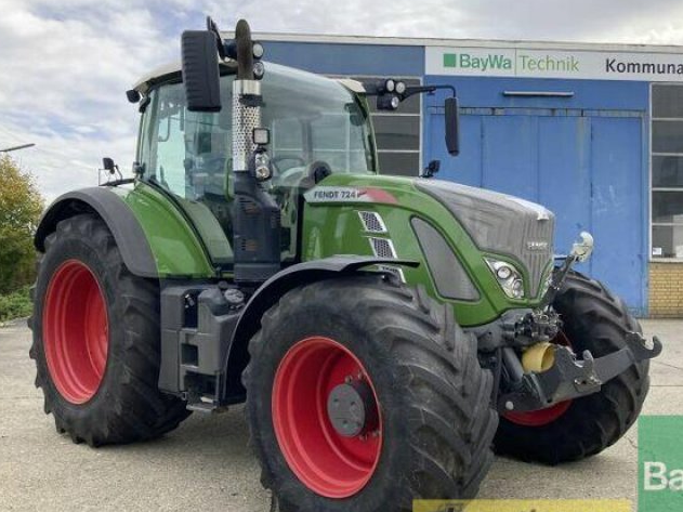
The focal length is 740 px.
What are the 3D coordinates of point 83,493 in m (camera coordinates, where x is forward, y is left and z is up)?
(4.10, 1.41, -1.30)

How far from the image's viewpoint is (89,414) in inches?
194

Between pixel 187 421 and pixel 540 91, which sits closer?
pixel 187 421

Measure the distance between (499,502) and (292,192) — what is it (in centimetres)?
212

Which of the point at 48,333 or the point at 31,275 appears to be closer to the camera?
the point at 48,333

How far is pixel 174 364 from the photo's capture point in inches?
176

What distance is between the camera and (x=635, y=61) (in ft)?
50.0

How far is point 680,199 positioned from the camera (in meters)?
15.6

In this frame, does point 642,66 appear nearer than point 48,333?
No

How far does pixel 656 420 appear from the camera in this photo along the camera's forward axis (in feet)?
18.8

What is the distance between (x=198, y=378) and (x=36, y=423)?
6.87ft

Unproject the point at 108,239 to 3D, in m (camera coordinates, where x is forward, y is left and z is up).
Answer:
(4.97, 1.55, 0.11)

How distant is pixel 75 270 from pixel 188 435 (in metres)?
1.46

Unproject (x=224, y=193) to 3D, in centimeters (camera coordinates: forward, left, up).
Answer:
(476, 75, 40)

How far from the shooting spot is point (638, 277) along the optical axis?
15398 millimetres

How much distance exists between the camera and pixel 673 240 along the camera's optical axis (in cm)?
1561

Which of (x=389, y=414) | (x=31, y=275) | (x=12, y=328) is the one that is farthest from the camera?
(x=31, y=275)

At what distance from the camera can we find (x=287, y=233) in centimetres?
444

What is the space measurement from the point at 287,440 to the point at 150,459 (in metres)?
1.51

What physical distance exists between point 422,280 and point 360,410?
2.86ft

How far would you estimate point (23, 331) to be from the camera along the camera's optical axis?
13.2m

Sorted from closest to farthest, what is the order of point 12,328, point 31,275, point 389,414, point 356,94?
point 389,414
point 356,94
point 12,328
point 31,275

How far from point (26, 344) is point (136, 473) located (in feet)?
24.6
